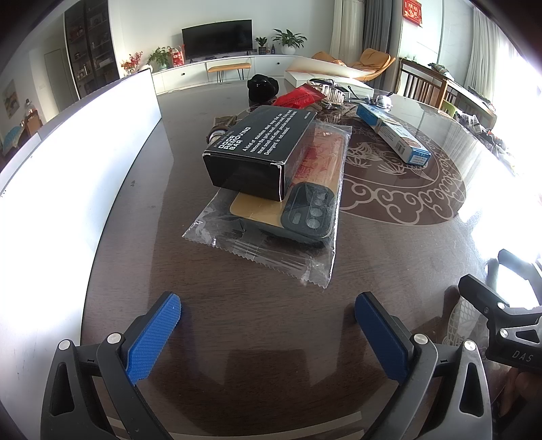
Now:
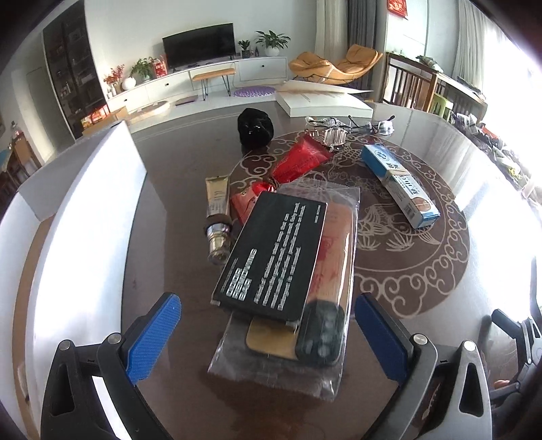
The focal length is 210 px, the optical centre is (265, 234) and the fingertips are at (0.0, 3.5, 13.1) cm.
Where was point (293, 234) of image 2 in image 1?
[284, 121]
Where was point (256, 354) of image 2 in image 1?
[237, 218]
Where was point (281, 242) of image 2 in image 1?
[273, 124]
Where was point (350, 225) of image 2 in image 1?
[340, 142]
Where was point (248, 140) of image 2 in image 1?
[256, 96]
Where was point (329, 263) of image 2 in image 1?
[319, 162]
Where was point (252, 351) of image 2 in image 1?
[233, 215]
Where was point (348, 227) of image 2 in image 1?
[338, 143]
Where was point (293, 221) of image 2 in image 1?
[285, 116]
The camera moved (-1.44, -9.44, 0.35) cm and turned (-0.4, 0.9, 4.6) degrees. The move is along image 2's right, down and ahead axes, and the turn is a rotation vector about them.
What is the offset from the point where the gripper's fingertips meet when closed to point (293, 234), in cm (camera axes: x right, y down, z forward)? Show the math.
Match in image 1: (284, 121)
Lens distortion: too large to triangulate
Estimated depth ≈ 15.0 cm
Right of the camera = (x - centre x) · depth / focal length = (293 - 265) · 15.0 / 210 = 2.0 cm
Down from the camera = (y - centre y) · depth / focal length = (234 - 234) · 15.0 / 210 = 0.0 cm
Offset = (right, down, depth) - fingertips = (2.0, 0.0, 15.0) - (0.0, 3.5, 13.1) = (2.0, -3.5, 1.9) cm
Is that point where the fingertips would close? no
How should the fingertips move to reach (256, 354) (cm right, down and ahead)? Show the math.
Match in image 1: (237, 218)
Lens distortion: too large to triangulate
Estimated depth ≈ 13.6 cm
Right of the camera ≈ -0.6 cm
Down from the camera ≈ 8.8 cm
Offset = (right, down, depth) - fingertips = (-0.6, 8.8, 13.6) - (0.0, 3.5, 13.1) = (-0.6, 5.3, 0.5) cm
Is that point where the fingertips would close? no
